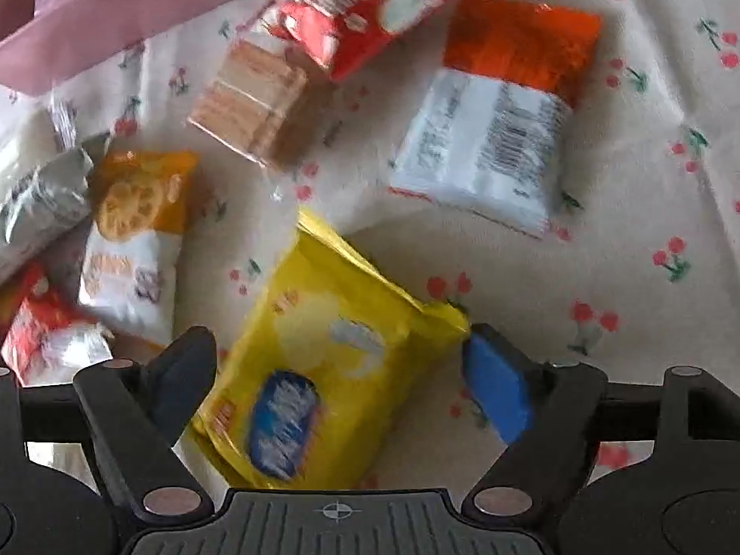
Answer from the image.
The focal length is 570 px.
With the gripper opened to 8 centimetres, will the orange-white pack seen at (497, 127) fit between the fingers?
yes
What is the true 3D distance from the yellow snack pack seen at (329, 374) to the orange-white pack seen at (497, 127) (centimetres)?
around 9 centimetres
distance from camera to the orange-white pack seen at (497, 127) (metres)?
around 0.16 metres
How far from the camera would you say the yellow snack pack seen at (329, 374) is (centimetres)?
around 13 centimetres
